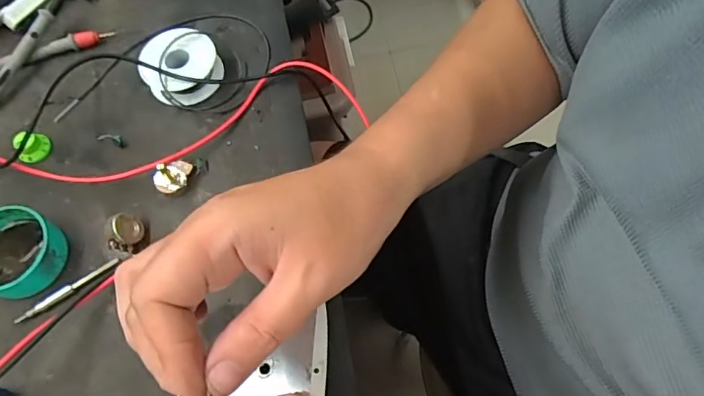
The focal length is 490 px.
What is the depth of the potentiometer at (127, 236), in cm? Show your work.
Endpoints: (127, 213), (127, 254)
Real span ≈ 2.9 cm
Span in the image = 254 - 213 = 41 px
Depth = focal length * real span / span in the image = 490 * 2.9 / 41 = 34.7 cm
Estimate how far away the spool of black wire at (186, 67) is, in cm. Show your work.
Endpoints: (137, 68), (224, 68)
Real span ≈ 7.1 cm
Span in the image = 224 - 137 = 87 px
Depth = focal length * real span / span in the image = 490 * 7.1 / 87 = 40.0 cm
